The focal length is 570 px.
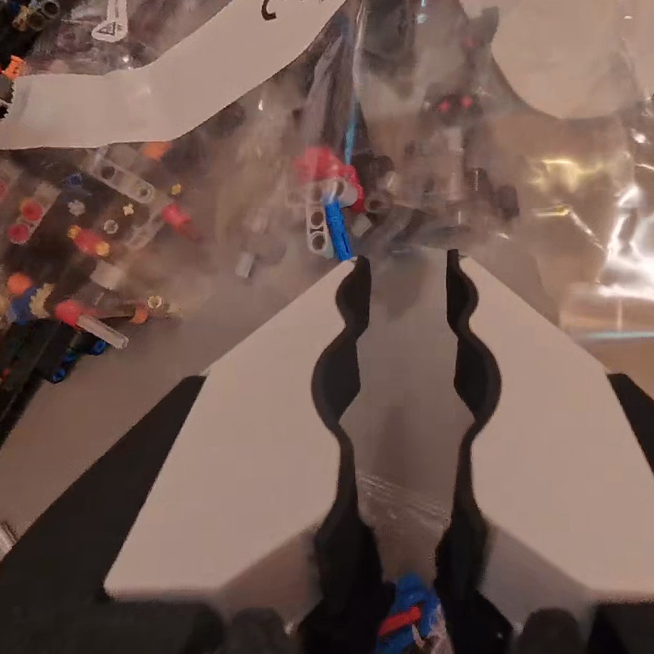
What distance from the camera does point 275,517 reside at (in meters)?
0.07

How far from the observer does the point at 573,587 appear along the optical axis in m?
0.06

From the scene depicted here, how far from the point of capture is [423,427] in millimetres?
195

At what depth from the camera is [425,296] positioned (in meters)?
0.20

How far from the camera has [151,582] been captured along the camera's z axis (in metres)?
0.07

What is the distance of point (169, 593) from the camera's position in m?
0.07

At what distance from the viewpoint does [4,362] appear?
0.23 meters

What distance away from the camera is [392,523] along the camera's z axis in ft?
0.63

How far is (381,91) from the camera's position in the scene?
0.651 ft
